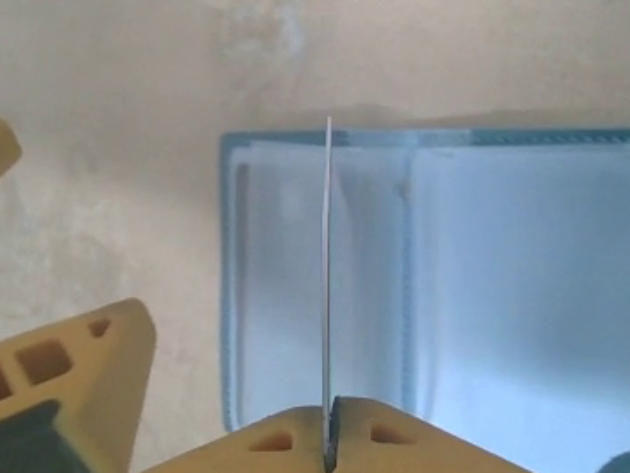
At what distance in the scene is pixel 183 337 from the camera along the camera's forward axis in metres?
0.275

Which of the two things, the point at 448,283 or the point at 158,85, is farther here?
the point at 158,85

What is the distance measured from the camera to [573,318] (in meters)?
0.152

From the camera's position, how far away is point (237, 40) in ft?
0.771

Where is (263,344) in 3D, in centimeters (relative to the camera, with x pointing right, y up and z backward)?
(-1.6, -3.4, -22.6)

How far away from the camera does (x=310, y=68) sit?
21.2 centimetres

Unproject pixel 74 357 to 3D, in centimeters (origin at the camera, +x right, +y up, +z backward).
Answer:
(-5.1, -2.6, -15.4)

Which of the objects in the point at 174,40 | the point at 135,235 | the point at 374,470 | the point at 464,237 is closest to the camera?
the point at 374,470

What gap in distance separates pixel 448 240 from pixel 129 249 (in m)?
0.167

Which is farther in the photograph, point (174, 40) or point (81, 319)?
point (174, 40)

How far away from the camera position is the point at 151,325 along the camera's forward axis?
0.174 metres

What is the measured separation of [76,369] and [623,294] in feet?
0.377

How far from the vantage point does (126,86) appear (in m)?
0.290

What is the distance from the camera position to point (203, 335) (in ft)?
0.874

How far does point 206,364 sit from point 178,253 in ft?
0.142

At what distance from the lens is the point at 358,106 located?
19.9 centimetres

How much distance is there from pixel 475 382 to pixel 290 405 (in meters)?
0.067

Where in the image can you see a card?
(330, 260)
